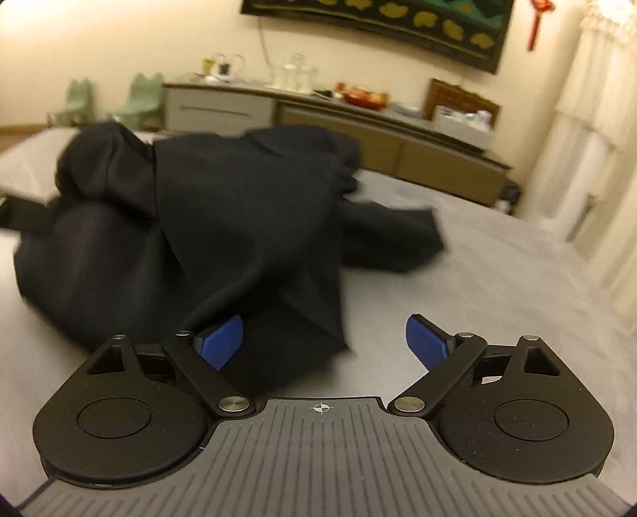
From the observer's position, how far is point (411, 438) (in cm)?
4.9

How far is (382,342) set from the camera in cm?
20.9

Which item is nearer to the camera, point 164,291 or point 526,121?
point 164,291

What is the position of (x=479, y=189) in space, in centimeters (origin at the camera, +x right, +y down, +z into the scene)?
(76.1, -31.6, 129.1)

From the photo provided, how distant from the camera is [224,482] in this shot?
38mm

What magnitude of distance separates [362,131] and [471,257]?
1.056m

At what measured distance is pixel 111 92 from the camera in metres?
1.510

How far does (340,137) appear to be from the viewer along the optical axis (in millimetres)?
336

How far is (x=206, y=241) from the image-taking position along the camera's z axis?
0.145 meters

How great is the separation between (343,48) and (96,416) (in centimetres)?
175.3

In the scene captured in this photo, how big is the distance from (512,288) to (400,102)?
58.40 inches

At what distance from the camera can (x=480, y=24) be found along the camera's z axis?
103.7 cm

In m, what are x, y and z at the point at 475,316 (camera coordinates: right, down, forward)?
(0.142, 0.059, 0.250)

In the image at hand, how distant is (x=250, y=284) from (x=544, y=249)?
0.497 m

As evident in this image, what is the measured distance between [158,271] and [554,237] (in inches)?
26.06

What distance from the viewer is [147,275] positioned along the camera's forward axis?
14.3 cm

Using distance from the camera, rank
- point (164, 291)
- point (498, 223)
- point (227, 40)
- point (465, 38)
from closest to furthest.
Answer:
point (164, 291) < point (498, 223) < point (465, 38) < point (227, 40)

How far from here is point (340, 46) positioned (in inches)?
52.69

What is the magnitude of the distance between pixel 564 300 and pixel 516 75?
1678mm

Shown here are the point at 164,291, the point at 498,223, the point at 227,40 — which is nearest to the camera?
the point at 164,291

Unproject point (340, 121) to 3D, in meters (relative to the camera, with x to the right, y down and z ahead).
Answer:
(0.069, -0.588, 1.221)

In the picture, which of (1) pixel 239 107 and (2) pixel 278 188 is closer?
(2) pixel 278 188

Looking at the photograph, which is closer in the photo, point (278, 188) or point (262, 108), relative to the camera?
point (278, 188)
